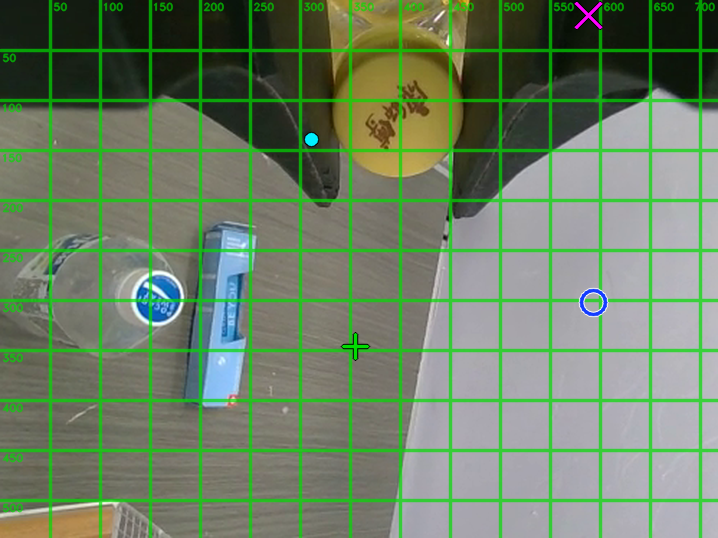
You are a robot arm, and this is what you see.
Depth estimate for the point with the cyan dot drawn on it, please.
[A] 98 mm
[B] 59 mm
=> A
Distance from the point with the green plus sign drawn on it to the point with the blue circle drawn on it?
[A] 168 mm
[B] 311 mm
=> B
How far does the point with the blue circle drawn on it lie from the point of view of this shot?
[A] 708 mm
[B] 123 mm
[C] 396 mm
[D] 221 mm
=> A
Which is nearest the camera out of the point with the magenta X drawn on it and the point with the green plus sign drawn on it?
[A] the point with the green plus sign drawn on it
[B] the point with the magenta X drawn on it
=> B
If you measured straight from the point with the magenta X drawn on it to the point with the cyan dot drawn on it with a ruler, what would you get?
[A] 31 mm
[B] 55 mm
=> B
